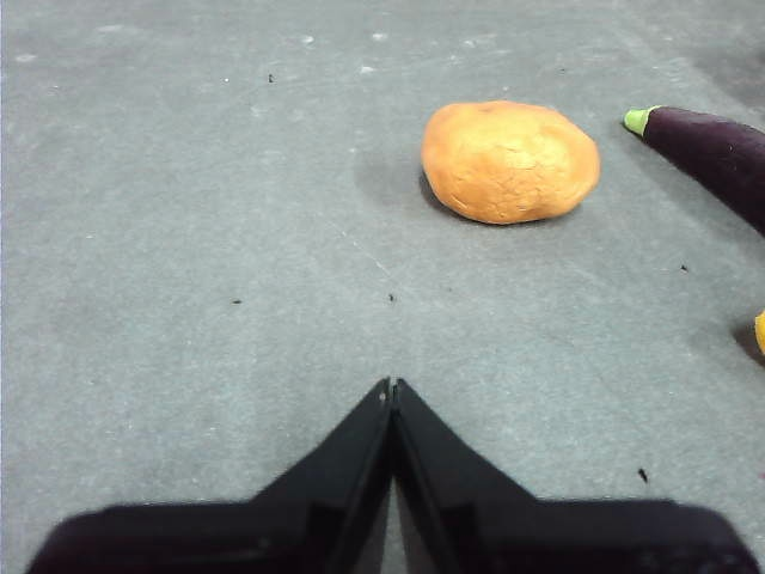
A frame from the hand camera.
### How far left/right must the TCP travel to sit in line with the eggplant at pixel (718, 150)?
(1) 18.7 centimeters to the left
(2) 18.7 centimeters to the right
(2)

### In the robot's wrist image, does the tool tip move up or down to aim at the eggplant at pixel (718, 150)?
(1) down
(2) up
(2)

### Distance from the jaw tips to the eggplant at pixel (718, 150) along the approach axis?
(1) 20.5 centimeters
(2) 11.2 centimeters
(1)

